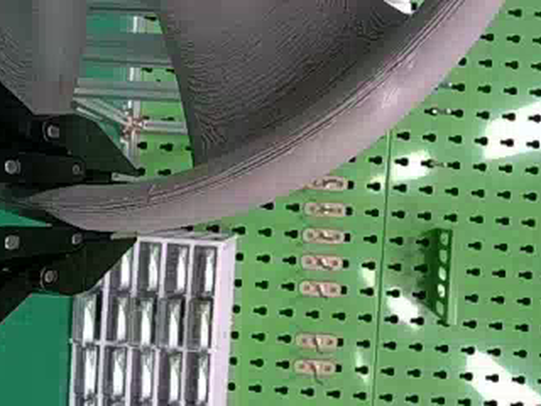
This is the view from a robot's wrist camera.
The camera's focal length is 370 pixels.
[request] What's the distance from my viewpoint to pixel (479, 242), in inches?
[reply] 26.7 inches
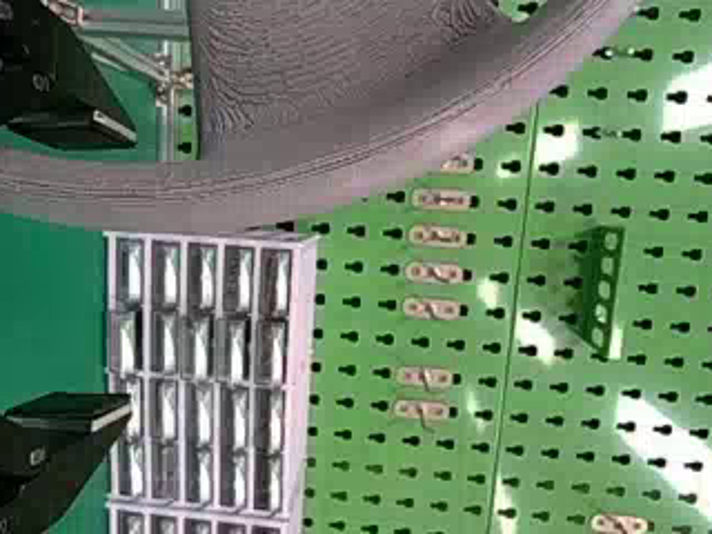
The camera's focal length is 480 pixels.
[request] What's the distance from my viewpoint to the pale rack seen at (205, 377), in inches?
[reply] 20.9 inches
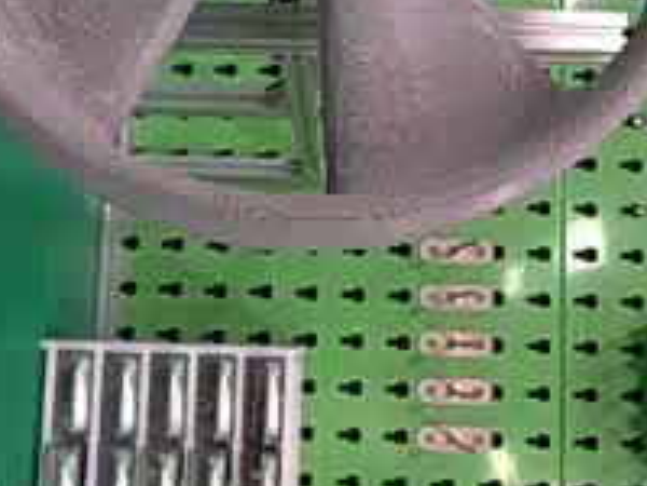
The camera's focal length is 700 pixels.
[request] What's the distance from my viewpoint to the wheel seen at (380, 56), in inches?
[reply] 9.4 inches
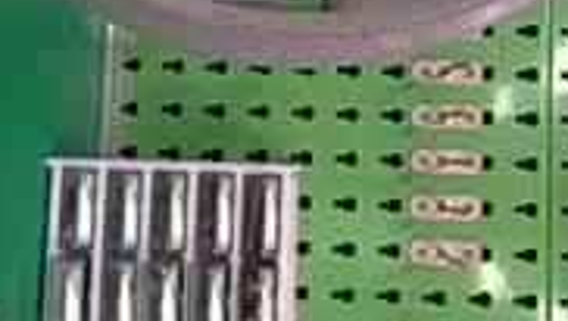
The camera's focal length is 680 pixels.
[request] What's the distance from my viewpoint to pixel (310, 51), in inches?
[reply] 8.2 inches
